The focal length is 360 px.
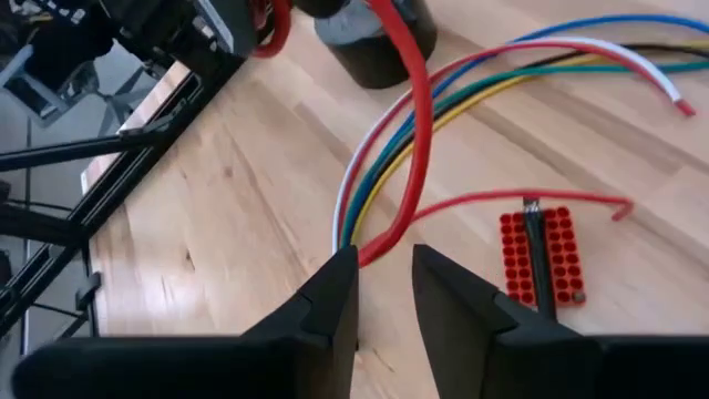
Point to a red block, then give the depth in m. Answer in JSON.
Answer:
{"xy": [563, 254], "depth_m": 0.232}

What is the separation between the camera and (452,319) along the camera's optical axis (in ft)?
0.254

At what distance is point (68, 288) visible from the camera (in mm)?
572

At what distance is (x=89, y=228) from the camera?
583 mm

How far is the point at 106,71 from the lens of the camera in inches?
89.28

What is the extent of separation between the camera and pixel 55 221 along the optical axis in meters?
0.558

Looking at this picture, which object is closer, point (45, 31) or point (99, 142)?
point (99, 142)

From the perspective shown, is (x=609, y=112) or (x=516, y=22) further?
(x=516, y=22)

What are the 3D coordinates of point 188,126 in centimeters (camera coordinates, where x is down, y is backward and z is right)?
(-11.0, -56.0, -25.8)

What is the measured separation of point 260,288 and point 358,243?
120 millimetres

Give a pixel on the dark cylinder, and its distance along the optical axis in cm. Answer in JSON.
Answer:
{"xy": [370, 44], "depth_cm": 32.1}

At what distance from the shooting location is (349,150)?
377 mm

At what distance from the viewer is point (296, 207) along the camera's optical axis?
1.267ft

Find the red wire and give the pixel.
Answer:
(420,132)

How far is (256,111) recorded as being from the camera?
0.484 m

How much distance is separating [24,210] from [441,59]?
2.039 ft

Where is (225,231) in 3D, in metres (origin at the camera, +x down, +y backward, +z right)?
(0.041, -0.431, -0.154)

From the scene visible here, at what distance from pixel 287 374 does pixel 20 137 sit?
4.553 meters

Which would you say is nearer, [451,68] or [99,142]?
[451,68]

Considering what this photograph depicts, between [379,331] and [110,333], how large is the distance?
398 millimetres
